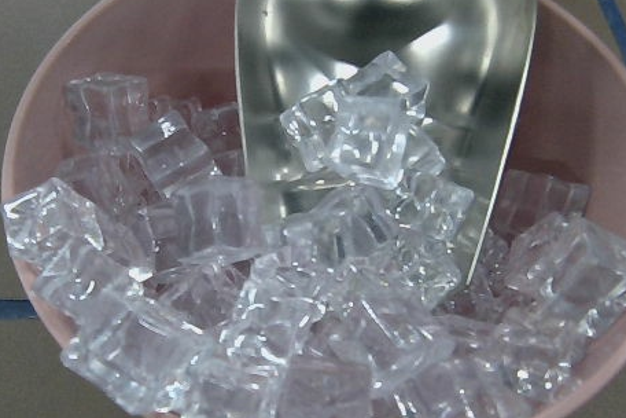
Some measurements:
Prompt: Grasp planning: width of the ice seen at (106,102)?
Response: Approx. 0.027 m

